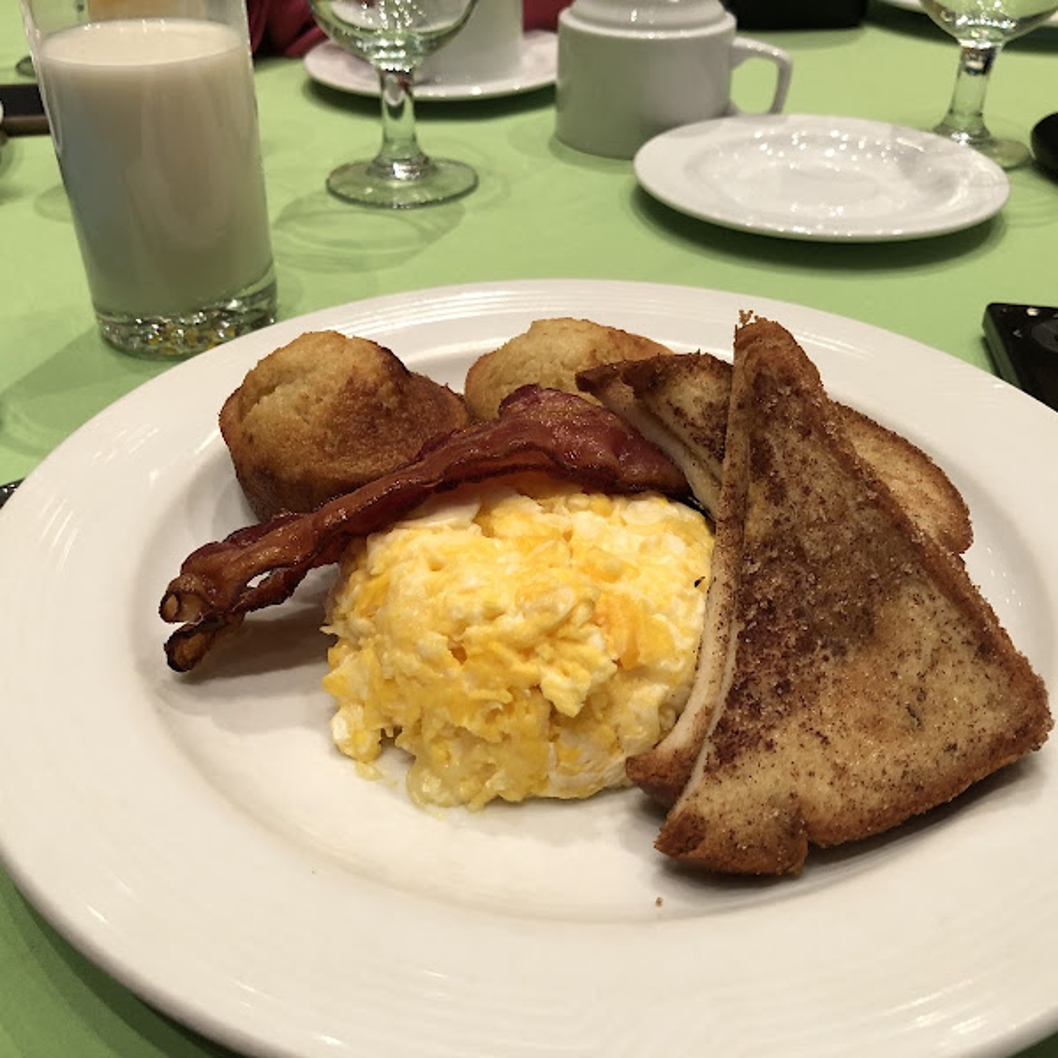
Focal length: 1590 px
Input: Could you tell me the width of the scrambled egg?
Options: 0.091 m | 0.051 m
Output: 0.091 m
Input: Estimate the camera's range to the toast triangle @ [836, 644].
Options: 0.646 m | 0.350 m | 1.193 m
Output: 0.350 m
